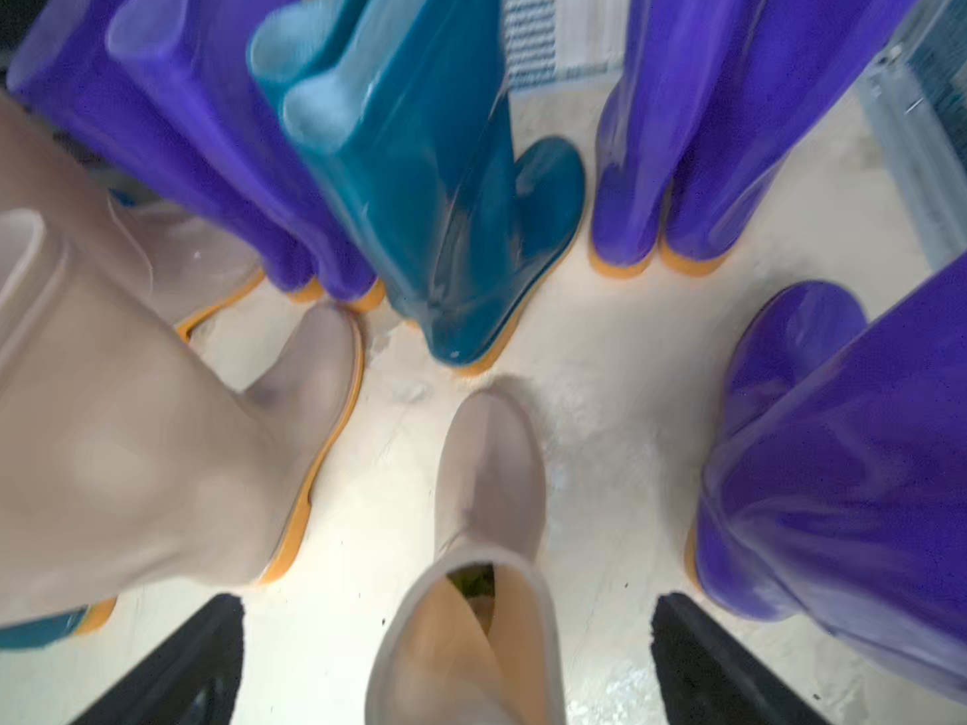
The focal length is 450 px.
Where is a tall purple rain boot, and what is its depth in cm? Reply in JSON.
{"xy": [896, 498], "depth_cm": 14.8}
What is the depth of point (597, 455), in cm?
37.1
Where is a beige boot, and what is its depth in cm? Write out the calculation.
Position in the image: (51, 465)
Opposite edges: (36, 213), (108, 597)
Apparent size = √((108 - 36)² + (597 - 213)²) = 391 px
Actual size ≈ 18.7 cm
Depth = focal length · actual size / apparent size = 450 · 18.7 / 391 = 21.5 cm
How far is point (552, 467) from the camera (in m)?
0.375
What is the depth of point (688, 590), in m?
0.323
